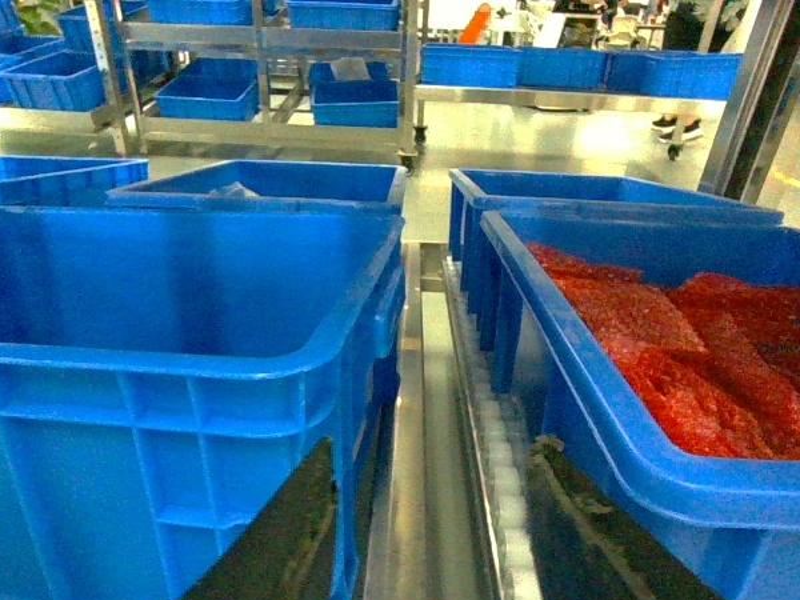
From the end effector fingertips to the blue box at (x=724, y=514) it is 11.8 cm.
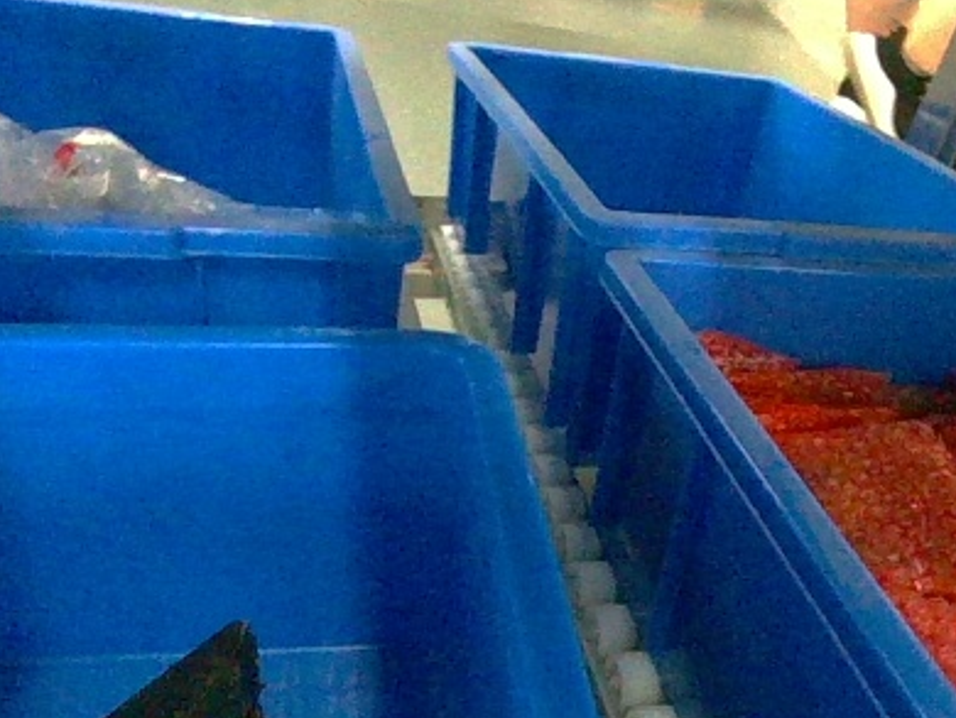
From the end effector fingertips to the blue box at (x=30, y=513) it is 36.2 cm.
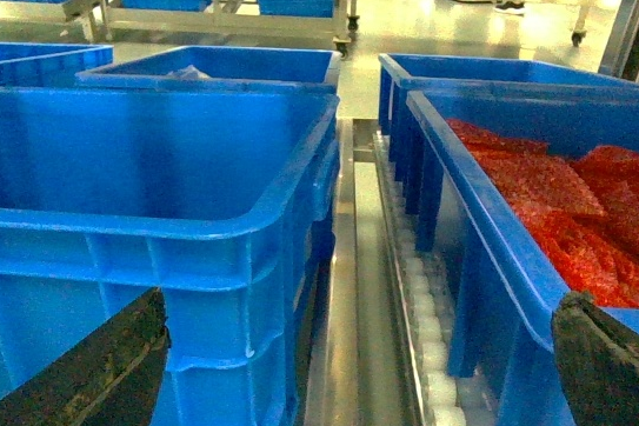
From the end effector fingertips to the blue box at (x=506, y=284) it is 13.9 cm.
